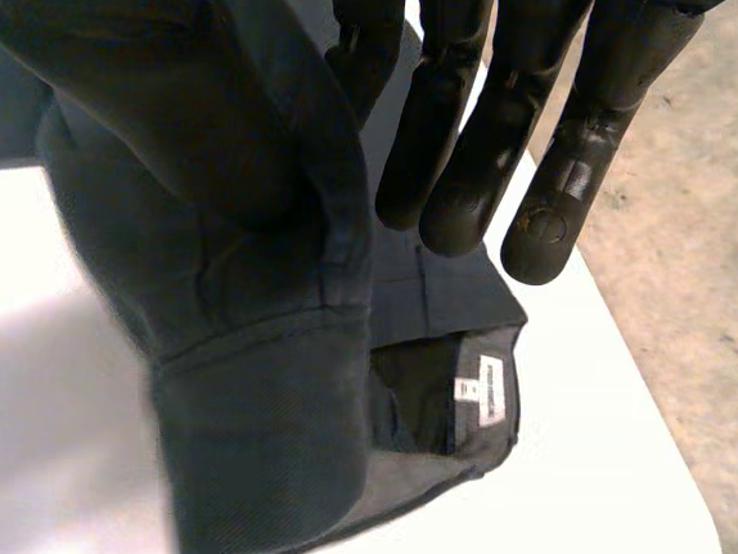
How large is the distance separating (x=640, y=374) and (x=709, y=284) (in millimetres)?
142

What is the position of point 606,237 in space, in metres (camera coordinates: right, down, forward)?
(0.302, -0.051, 0.636)

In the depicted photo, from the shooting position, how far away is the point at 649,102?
22.62 inches

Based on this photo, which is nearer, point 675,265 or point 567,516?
point 567,516

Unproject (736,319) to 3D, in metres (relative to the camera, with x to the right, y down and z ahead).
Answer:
(0.418, 0.048, 0.563)

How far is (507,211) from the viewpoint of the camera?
543 millimetres

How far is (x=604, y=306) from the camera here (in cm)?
64.5

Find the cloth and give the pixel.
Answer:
[232, 261]

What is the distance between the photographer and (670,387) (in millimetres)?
622

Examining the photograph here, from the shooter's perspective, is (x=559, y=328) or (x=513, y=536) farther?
(x=559, y=328)

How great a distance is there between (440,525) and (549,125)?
20.88 inches

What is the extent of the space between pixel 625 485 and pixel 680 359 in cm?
20.3

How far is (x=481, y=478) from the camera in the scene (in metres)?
0.343

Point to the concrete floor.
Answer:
[667, 288]

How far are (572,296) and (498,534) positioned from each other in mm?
325

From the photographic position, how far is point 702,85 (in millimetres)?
540

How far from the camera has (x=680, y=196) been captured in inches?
22.61

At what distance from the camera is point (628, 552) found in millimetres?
446

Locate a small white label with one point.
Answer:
(481, 391)
